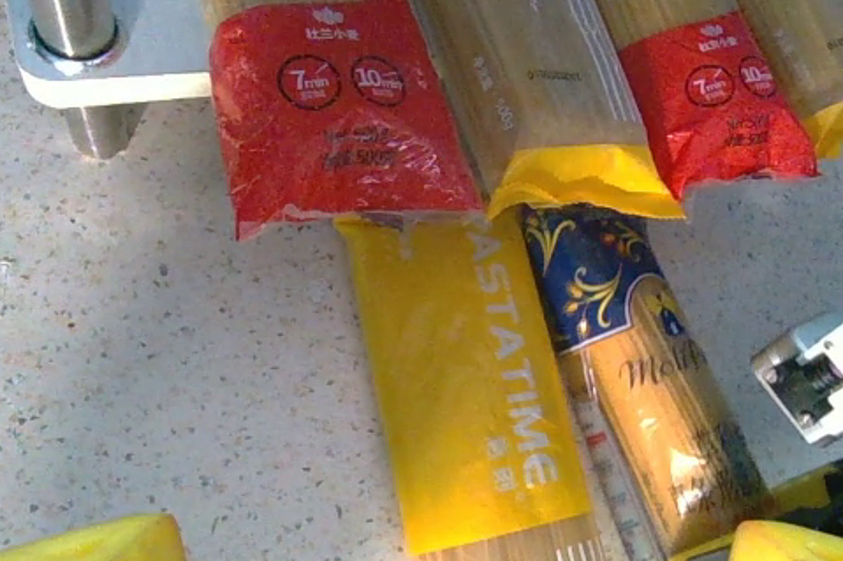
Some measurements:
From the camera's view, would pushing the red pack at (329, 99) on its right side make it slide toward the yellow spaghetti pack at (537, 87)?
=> no
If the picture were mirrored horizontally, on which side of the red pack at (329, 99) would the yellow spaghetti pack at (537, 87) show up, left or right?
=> left
